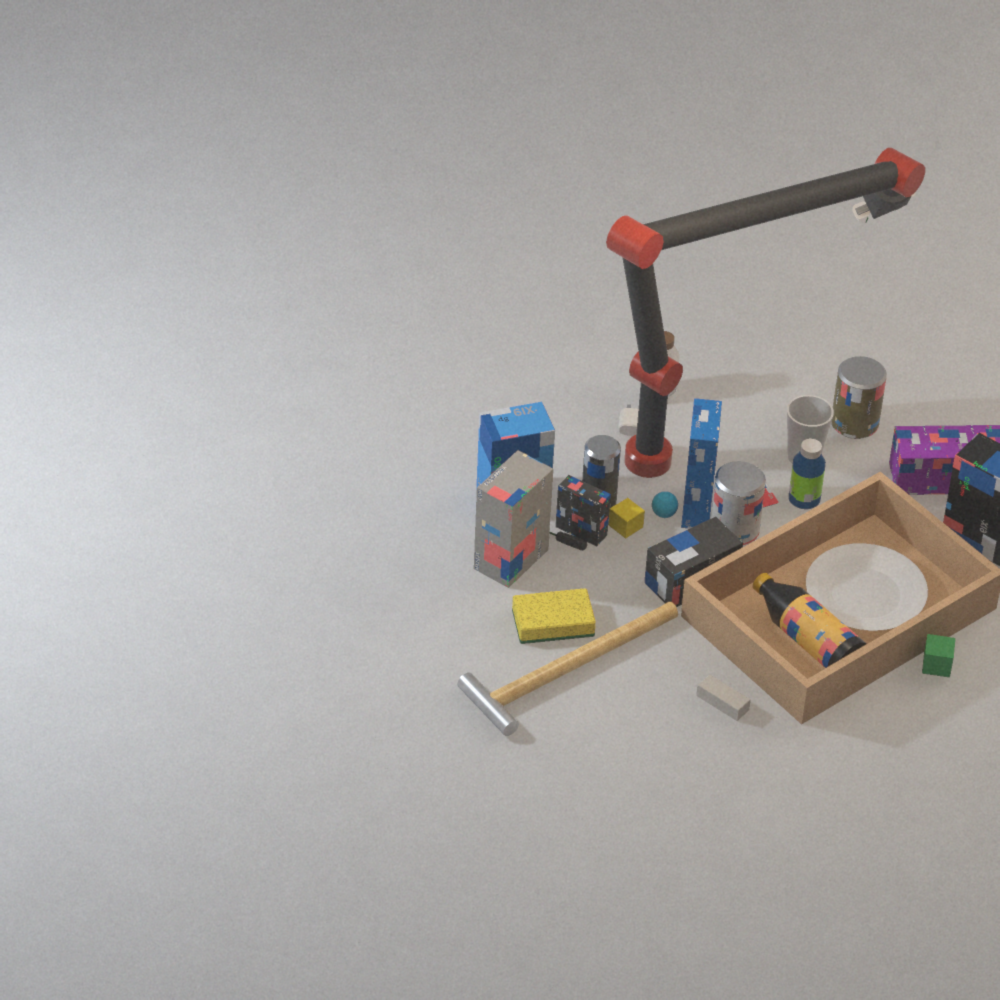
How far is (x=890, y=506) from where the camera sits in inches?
190.04

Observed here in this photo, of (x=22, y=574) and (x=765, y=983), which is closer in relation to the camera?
(x=765, y=983)

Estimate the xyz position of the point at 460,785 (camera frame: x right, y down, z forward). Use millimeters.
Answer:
(-54, 389, 4463)

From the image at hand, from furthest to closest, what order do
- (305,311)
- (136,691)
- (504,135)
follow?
(504,135), (305,311), (136,691)

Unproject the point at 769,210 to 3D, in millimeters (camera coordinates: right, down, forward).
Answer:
(386, -415, 4686)

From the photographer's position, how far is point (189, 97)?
5.55 meters

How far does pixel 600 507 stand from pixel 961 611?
1.771 feet

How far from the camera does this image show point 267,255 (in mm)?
5259

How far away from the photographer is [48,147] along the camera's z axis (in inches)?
214.22

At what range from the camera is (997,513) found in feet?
15.57

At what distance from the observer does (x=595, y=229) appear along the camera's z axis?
533.4 centimetres

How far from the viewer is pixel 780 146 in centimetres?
551.0

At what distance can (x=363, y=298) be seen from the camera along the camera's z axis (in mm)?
5191

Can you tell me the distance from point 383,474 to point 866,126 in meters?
1.19

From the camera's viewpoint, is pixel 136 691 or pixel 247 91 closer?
pixel 136 691

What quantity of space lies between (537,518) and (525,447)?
115 millimetres

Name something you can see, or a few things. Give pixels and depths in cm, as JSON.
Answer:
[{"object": "hammer", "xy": [557, 668], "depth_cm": 459.4}, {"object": "sponge", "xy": [553, 616], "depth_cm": 465.7}]

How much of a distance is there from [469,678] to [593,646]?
18.8 centimetres
